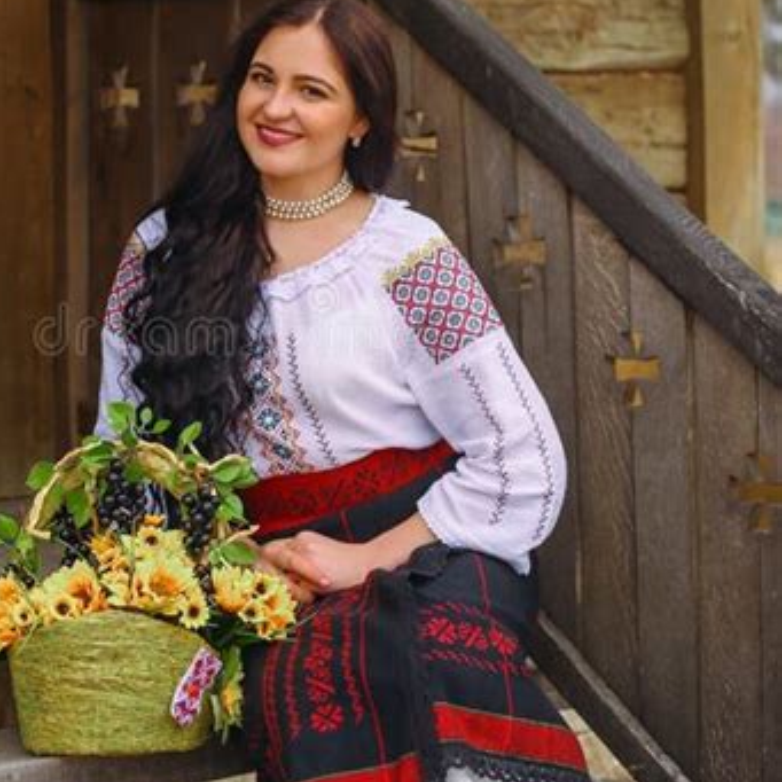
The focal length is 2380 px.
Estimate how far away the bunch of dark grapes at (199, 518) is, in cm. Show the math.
Opposite edges: (202, 489), (195, 556)
Physical span ~ 9.5 cm
Span in the image = sqrt((202 - 195)**2 + (556 - 489)**2) = 67 px
Distance = focal length * physical span / span in the image = 2380 * 9.5 / 67 = 337.5 cm
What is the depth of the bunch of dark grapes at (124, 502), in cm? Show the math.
Opposite edges: (121, 465), (121, 532)
Physical span ~ 9.7 cm
Span in the image = 532 - 465 = 67 px
Distance = focal length * physical span / span in the image = 2380 * 9.7 / 67 = 344.6 cm
